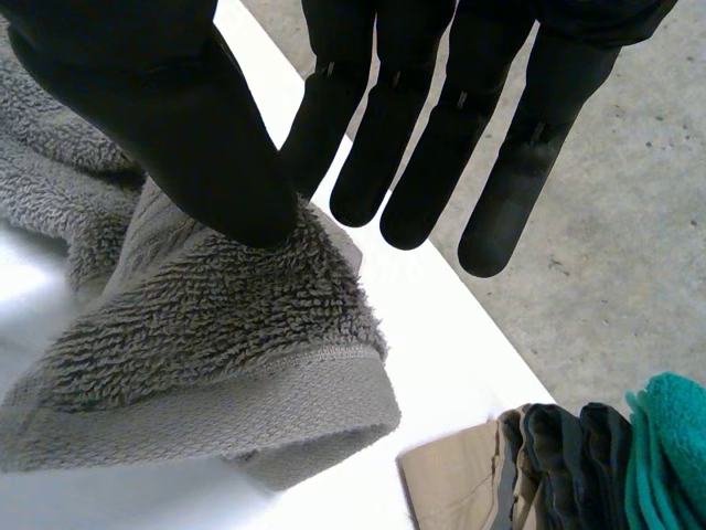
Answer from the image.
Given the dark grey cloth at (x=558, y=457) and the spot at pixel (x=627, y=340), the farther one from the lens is the spot at pixel (x=627, y=340).
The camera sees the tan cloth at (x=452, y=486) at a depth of 23.1 cm.
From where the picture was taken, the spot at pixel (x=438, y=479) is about 22.9 cm away.
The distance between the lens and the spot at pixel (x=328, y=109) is 14.3 cm.
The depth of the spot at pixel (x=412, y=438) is 26.7 cm.
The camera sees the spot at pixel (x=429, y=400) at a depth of 31.1 cm.
